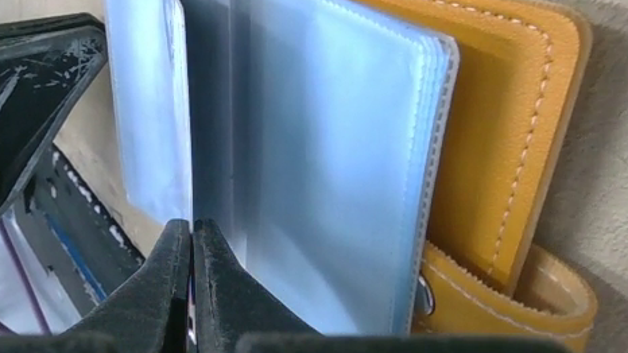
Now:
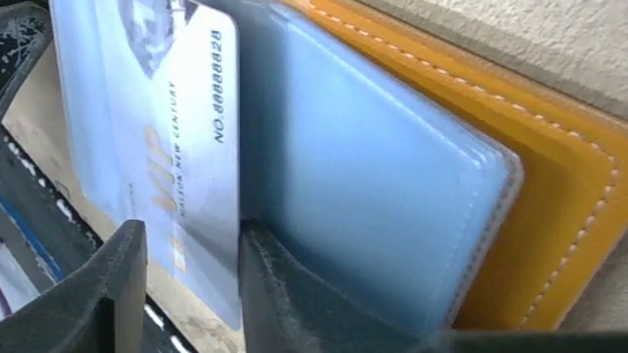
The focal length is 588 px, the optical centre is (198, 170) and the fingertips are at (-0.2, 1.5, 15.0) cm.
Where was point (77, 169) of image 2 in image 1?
[124, 177]
